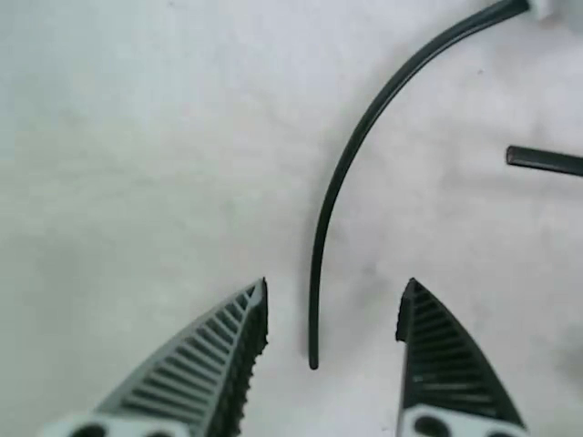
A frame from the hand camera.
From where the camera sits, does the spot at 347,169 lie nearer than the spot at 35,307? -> Yes.
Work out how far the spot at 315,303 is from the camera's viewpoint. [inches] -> 5.2 inches.
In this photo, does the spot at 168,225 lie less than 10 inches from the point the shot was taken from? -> Yes.
